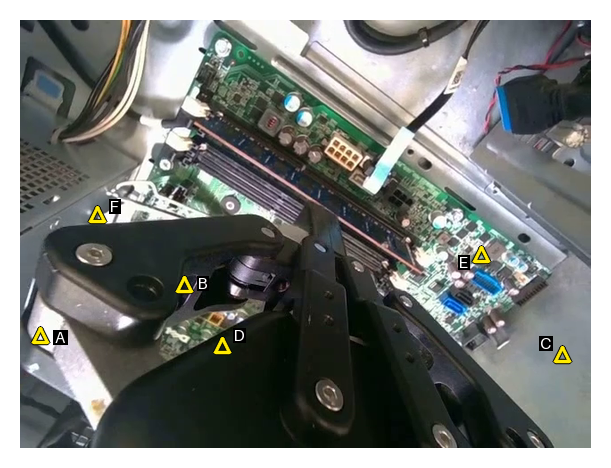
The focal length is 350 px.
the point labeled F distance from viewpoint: 0.189 m
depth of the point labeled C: 0.197 m
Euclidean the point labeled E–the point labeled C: 0.069 m
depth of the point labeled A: 0.069 m
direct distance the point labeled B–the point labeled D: 0.025 m
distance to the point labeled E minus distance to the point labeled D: 0.149 m
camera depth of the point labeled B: 0.090 m
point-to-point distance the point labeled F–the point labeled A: 0.138 m
